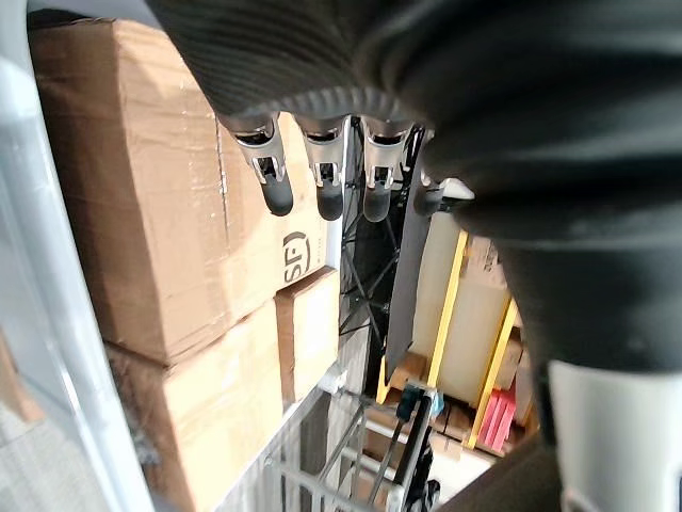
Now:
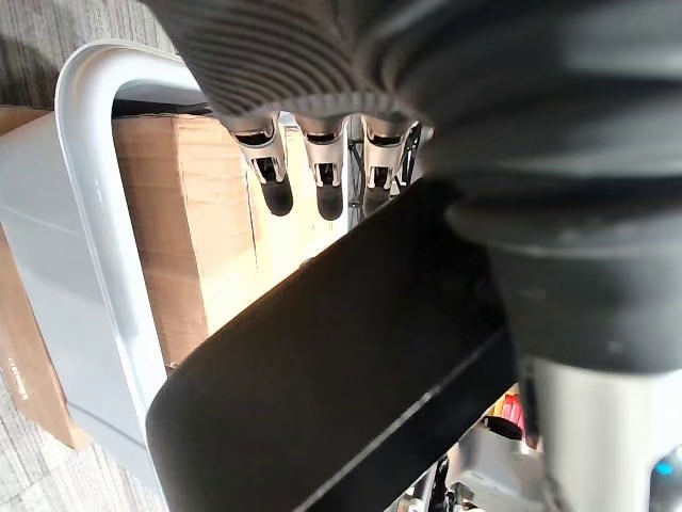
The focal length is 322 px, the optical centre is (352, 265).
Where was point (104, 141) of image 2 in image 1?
[11, 40]
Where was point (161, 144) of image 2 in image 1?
[96, 57]
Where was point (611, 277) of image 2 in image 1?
on the gripper
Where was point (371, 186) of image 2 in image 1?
on the gripper
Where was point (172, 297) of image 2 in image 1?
[114, 259]
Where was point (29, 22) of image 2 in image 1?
out of view
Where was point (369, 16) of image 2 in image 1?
on the gripper
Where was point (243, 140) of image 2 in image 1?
on the gripper
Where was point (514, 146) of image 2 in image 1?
on the gripper
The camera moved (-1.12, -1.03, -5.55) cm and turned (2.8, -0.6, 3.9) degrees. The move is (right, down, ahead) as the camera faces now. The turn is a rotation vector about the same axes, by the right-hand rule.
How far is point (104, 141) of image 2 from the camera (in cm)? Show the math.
Same point in image 1: (11, 40)
Lens distortion: too large to triangulate
Depth by eye ≈ 22.6 cm
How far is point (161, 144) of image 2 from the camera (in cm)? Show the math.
Same point in image 1: (96, 57)
Lens distortion: small
Without the rotation = (96, 57) rotated by (-2.8, 0.6, -3.9) degrees = (96, 97)
Shift in x = 96 - 161 = -65 px
Pixels from centre = 96 - 352 = -256 px
Depth = (focal length * move right - pixels from centre * move ahead) / shift = (322 * (-1.12) - (-256) * (-5.55)) / (-65) = (-360.64 - 1420.8) / (-65) = -1781.44 / (-65) = 27.4 cm
